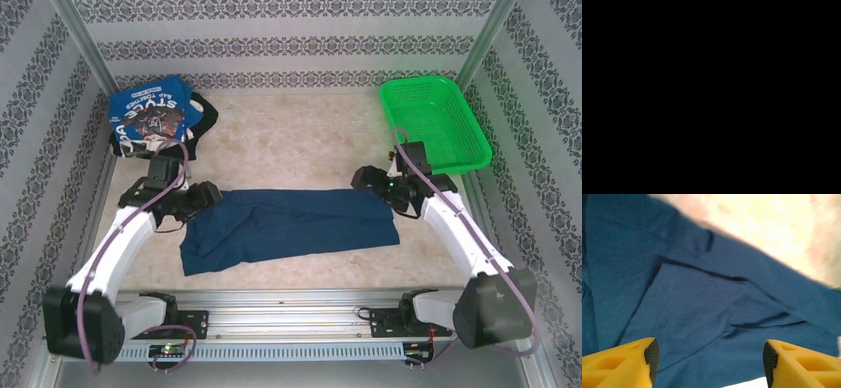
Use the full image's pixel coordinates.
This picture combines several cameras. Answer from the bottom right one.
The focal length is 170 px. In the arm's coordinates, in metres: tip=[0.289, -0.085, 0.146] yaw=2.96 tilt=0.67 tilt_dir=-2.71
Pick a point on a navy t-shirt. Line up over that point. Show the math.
Navy t-shirt: at (704, 310)
Going straight down, the gripper lands at: (653, 306)
Gap right in the image ≈ 0.069 m
Gap up in the image ≈ -0.013 m
Image right, in the arm's axes = (cos(yaw), sin(yaw)) = (cos(2.96), sin(2.96)) = (-0.984, 0.181)
Image up, in the arm's axes = (-sin(yaw), cos(yaw)) = (-0.181, -0.984)
Move = gap right × image right + gap up × image up = 0.069 × (-0.984, 0.181) + (-0.013) × (-0.181, -0.984) = (-0.066, 0.025) m
Target = tip + move = (0.289, -0.085) + (-0.066, 0.025) = (0.223, -0.060) m
Distance to move = √((-0.066)² + 0.025²) = 0.071 m
Lined up already (within 0.02 m)? 0.071 ≥ 0.02, so no
